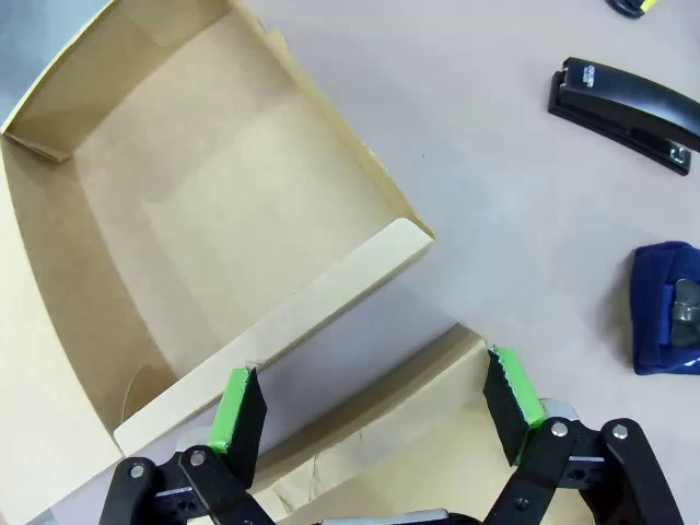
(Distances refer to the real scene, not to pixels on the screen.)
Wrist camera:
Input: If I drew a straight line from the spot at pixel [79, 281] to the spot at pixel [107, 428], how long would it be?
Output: Around 9.9 cm, point to point.
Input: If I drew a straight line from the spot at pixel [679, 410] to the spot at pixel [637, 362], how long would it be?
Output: Around 7.2 cm, point to point.
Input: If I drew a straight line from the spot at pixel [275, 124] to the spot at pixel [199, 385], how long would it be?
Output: Around 17.5 cm, point to point.
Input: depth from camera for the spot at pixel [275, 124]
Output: Somewhere near 25.0 cm.
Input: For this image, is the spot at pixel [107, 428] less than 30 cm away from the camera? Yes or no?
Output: Yes
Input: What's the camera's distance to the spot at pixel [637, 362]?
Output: 20.0 cm.
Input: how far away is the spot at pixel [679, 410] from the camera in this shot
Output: Roughly 20.2 cm.
